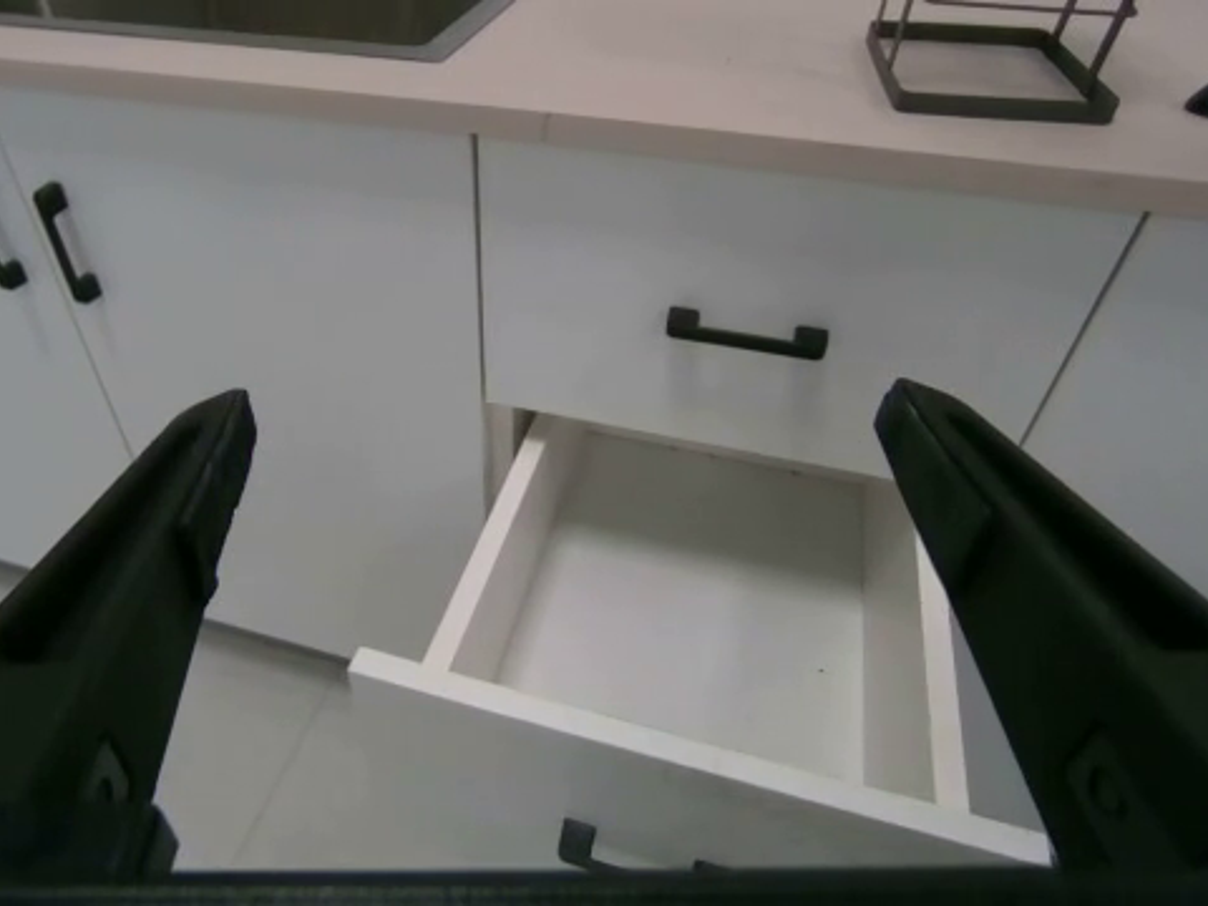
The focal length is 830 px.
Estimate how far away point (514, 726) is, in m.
0.454
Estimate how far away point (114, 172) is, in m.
0.611
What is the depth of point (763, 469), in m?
0.824
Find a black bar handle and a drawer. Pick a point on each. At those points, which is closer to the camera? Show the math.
Black bar handle: at (49, 197), depth ≈ 62.9 cm
Drawer: at (950, 280), depth ≈ 49.0 cm
Depths: 49.0 < 62.9
Closer: drawer
